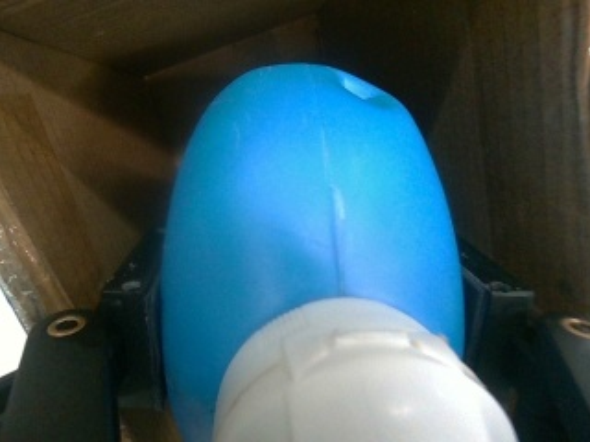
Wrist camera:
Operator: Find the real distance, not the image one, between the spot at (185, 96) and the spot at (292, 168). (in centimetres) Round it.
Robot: About 15 centimetres
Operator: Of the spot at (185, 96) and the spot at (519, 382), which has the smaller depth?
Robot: The spot at (519, 382)
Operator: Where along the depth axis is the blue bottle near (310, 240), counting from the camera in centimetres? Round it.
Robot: About 7 centimetres
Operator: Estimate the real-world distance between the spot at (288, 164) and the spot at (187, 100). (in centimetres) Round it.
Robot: About 15 centimetres
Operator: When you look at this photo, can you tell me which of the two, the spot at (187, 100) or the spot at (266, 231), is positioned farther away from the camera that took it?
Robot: The spot at (187, 100)
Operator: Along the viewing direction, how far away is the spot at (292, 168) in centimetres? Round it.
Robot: About 7 centimetres
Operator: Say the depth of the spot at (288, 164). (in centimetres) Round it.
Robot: About 7 centimetres
